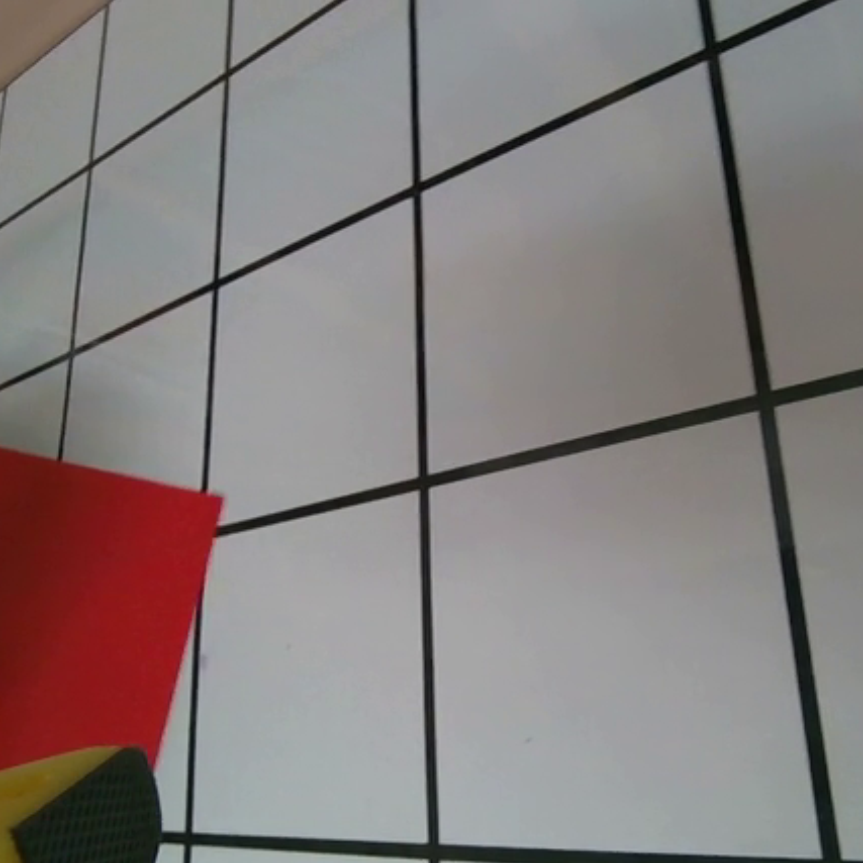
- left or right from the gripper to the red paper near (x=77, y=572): left
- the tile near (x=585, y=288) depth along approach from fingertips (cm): 15.1
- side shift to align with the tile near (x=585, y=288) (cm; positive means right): 1.5
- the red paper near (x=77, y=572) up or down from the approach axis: down
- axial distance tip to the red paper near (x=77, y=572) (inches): 8.0
